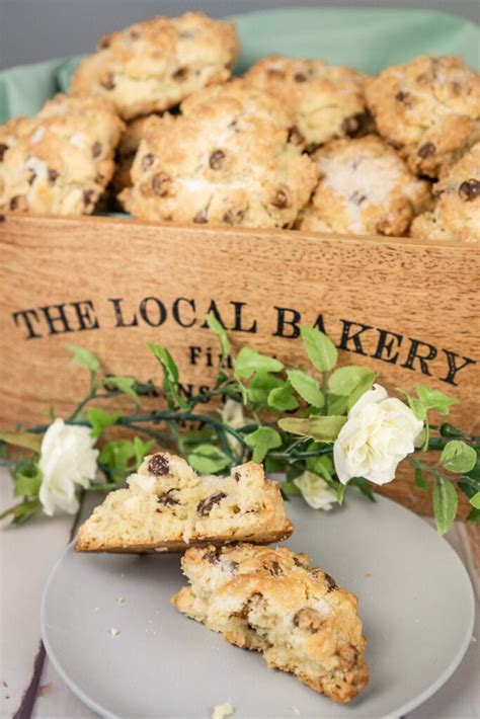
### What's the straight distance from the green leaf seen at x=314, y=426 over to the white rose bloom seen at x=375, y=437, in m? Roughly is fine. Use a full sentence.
As the crow flies, the green leaf seen at x=314, y=426 to the white rose bloom seen at x=375, y=437 is 0.03m.

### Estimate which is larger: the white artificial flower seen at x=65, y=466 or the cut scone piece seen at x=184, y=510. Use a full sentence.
The bigger of the two, the white artificial flower seen at x=65, y=466 or the cut scone piece seen at x=184, y=510, is the cut scone piece.

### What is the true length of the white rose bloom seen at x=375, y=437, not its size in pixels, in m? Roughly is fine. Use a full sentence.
The real-world length of the white rose bloom seen at x=375, y=437 comes to approximately 0.04m.

